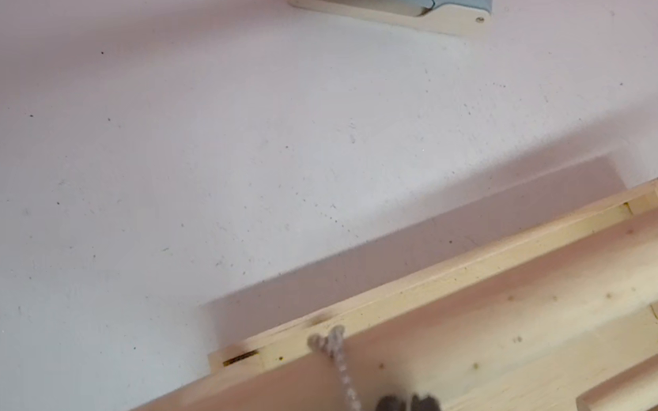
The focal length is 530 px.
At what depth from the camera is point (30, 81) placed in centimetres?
37.5

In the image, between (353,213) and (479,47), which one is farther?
(479,47)

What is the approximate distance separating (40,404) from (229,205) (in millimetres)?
142

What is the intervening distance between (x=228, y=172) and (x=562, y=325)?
286 millimetres

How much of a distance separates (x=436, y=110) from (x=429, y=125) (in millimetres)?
13

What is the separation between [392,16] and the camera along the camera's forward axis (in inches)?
15.13

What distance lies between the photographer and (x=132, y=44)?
1.254 ft

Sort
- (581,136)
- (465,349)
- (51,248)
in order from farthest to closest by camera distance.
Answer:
1. (581,136)
2. (51,248)
3. (465,349)

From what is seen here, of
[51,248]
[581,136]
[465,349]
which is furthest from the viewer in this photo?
[581,136]

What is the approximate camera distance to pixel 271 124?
1.229 ft

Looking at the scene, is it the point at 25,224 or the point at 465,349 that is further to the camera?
the point at 25,224

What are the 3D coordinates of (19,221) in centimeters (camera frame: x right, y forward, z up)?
(-18.5, 35.8, -0.6)

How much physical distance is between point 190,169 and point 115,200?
0.05 meters

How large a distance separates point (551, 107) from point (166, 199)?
11.10 inches

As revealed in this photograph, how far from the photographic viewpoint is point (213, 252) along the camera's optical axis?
1.173 feet

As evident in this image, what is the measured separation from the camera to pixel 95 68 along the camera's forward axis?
0.38 m

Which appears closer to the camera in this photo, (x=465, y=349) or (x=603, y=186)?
(x=465, y=349)

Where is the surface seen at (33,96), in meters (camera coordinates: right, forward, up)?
(-0.191, 0.373, 0.070)

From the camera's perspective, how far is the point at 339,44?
38.8 cm

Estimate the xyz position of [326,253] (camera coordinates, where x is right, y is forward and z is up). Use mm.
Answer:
(1, 359, -27)

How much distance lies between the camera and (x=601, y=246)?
113mm

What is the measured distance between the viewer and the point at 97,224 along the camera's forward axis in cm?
35.9

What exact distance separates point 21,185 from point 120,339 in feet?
0.36
